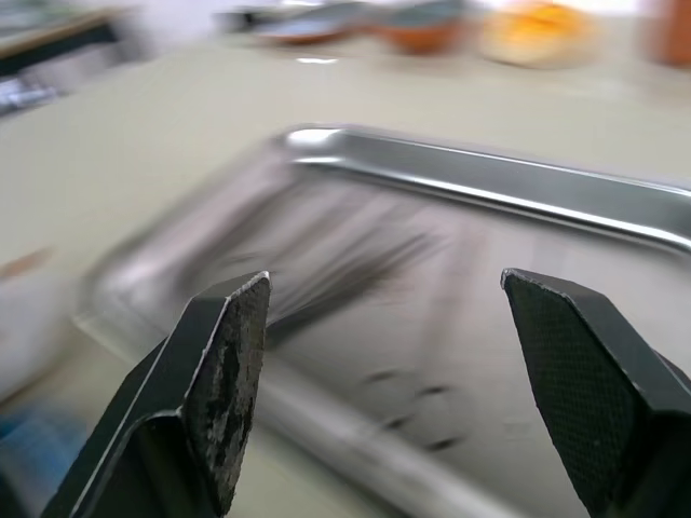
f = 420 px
point column 444, row 259 distance from lens (cm) = 22.9
depth to point column 401, row 336 (cm) = 19.7
distance camera to point column 591, row 371 (cm) = 6.7
